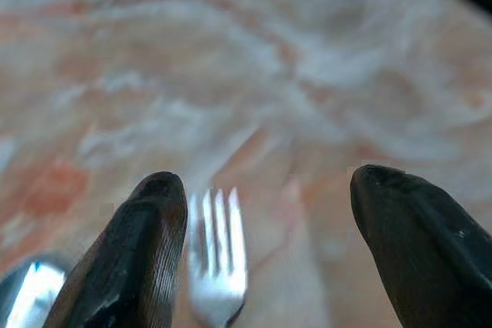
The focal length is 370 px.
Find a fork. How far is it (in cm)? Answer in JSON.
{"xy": [215, 259], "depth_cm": 15.5}
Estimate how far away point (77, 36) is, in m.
0.34
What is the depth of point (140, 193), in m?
0.09
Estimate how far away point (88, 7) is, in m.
0.39
